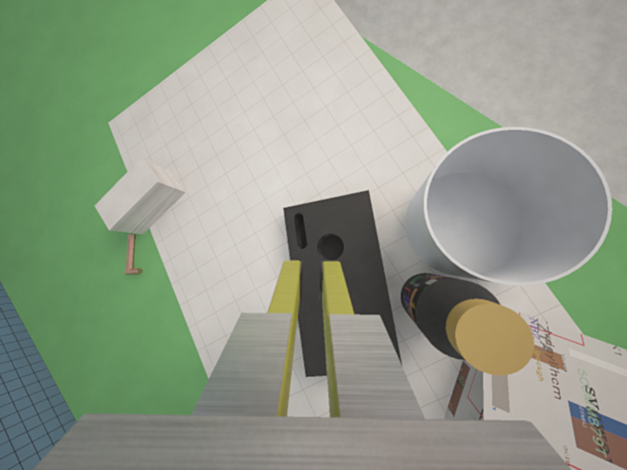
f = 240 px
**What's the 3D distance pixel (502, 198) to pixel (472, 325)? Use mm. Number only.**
159

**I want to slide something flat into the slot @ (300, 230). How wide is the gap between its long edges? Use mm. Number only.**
10

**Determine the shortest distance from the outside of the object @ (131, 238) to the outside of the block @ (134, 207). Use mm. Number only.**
8

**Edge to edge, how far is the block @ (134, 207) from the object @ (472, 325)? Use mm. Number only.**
267

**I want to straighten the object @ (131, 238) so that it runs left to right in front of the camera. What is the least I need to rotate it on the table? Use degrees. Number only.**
89

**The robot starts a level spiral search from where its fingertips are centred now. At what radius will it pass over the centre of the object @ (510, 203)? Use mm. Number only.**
134

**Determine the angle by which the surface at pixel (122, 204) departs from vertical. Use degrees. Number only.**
90

